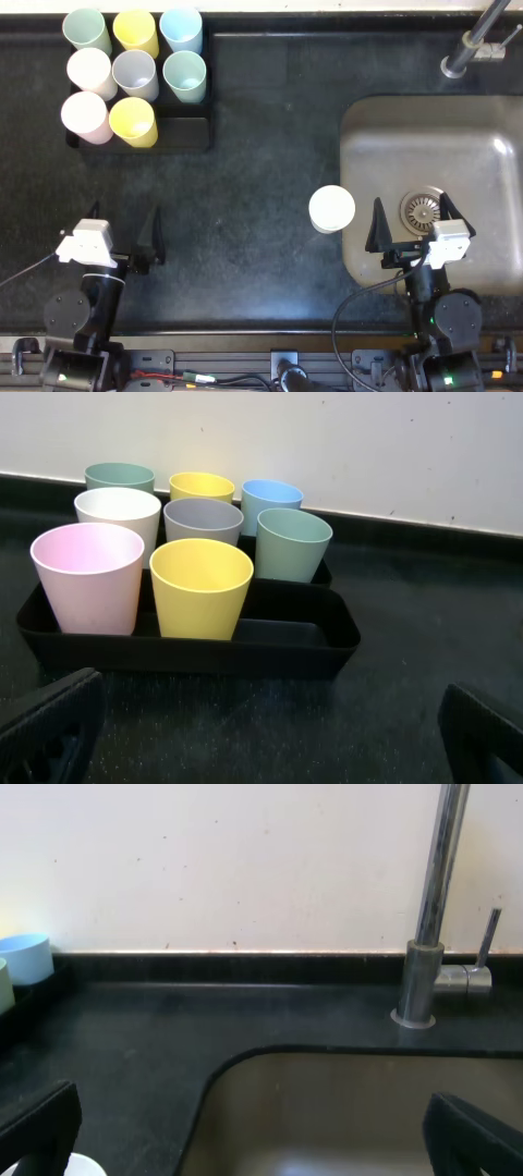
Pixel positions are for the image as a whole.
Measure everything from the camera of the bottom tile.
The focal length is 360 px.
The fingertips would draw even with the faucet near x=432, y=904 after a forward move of 27.6 cm.
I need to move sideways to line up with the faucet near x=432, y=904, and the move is 16.9 cm to the right.
